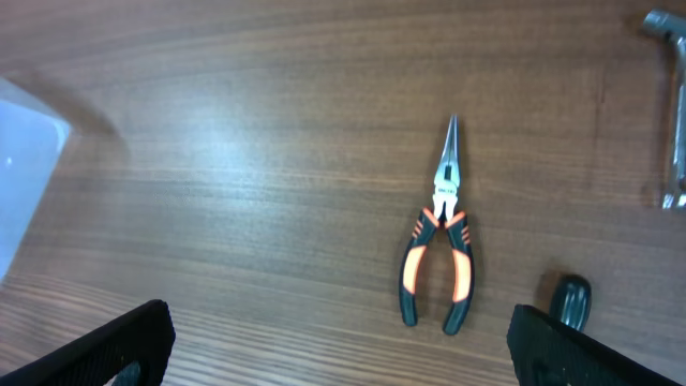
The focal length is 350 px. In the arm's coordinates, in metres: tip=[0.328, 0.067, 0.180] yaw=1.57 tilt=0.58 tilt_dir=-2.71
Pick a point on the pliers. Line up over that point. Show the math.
Pliers: at (446, 180)
Going straight down, the gripper lands at: (402, 259)
Error right in the image ~ 0.034 m
Error up in the image ~ 0.059 m
Image right, in the arm's axes = (cos(yaw), sin(yaw)) = (cos(1.57), sin(1.57)) = (0.001, 1.000)
Image up, in the arm's axes = (-sin(yaw), cos(yaw)) = (-1.000, 0.001)
Move = error right * image right + error up * image up = 0.034 * (0.001, 1.000) + 0.059 * (-1.000, 0.001) = (-0.059, 0.034) m
Target = tip + move = (0.328, 0.067) + (-0.059, 0.034) = (0.269, 0.101) m
Length of the move = sqrt((-0.059)**2 + 0.034**2) = 0.068 m
Lined up before the move (within 0.02 m)? 0.068 >= 0.02, so no
